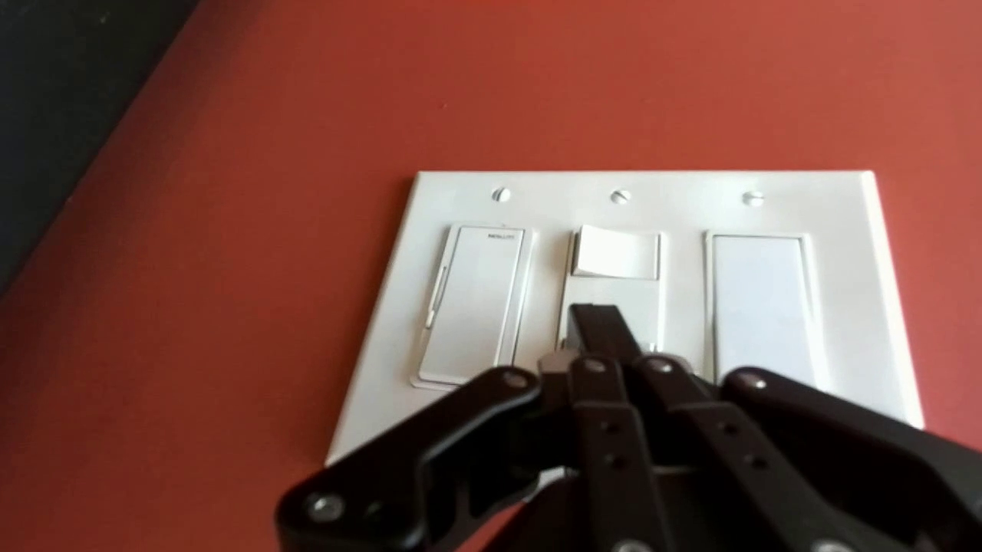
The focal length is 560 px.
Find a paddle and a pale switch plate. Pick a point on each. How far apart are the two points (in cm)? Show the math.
Paddle: at (472, 303), depth ≈ 18.7 cm
Pale switch plate: at (682, 202), depth ≈ 19.0 cm
Gap across the image ≈ 7.9 cm
Depth gap = 19.0 - 18.7 = 0.3 cm
Distance = sqrt(gap across the image^2 + depth gap^2) = sqrt(7.9^2 + 0.3^2) = 7.9 cm
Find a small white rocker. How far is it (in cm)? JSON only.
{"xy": [618, 255], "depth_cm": 18.1}
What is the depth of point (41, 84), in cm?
22.1
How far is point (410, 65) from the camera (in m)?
0.265
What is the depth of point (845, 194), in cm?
18.2
